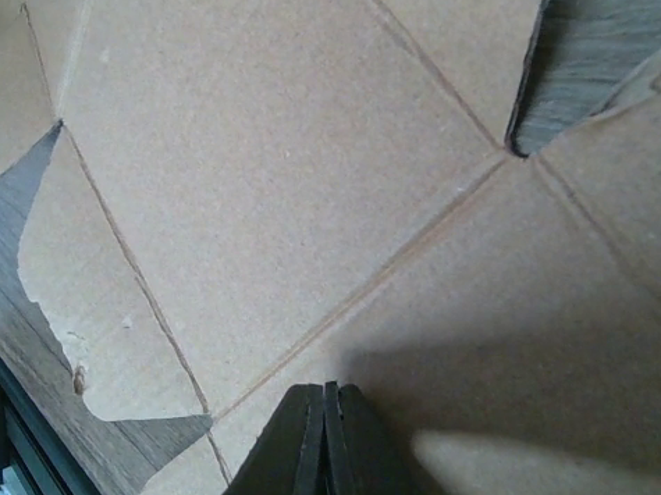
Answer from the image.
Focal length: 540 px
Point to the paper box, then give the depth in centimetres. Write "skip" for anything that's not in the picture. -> 290,124, 9.8 centimeters
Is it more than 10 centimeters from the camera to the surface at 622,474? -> No
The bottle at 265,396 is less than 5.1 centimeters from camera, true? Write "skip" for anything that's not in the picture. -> skip
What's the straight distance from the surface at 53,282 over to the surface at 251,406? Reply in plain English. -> About 11.0 centimeters.
